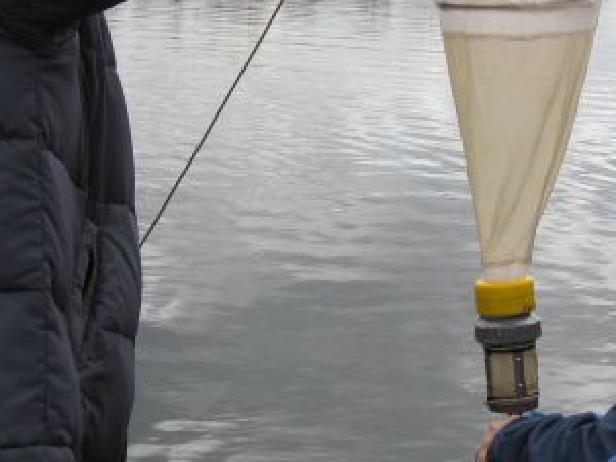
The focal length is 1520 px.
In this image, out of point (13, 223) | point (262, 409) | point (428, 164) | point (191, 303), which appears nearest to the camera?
point (13, 223)

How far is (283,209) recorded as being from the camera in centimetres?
1259

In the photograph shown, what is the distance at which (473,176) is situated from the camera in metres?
2.81

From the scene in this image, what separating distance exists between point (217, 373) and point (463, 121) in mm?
6103

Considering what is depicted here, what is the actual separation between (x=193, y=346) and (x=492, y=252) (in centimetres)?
652

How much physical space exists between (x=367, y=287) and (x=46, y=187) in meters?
7.84

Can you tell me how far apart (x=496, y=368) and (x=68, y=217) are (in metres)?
0.82

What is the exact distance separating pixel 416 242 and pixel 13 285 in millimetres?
9084

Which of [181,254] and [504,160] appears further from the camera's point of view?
[181,254]

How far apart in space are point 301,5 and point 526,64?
2965cm

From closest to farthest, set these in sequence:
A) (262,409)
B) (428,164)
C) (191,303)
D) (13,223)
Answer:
(13,223) < (262,409) < (191,303) < (428,164)

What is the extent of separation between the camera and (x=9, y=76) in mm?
2652

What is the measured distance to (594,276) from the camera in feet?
36.0

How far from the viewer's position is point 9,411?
2.61m

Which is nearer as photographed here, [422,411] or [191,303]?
[422,411]

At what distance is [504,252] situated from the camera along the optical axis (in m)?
2.79

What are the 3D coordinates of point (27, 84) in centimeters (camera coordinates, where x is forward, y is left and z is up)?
(267, 48, 25)

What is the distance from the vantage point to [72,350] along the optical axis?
2.85m

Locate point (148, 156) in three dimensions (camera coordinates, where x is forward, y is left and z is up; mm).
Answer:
(14232, 1469, 694)

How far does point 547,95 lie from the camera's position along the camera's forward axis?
9.02 ft

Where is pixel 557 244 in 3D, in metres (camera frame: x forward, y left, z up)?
(11.94, -1.97, -0.11)

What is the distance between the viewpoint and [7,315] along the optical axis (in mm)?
2636
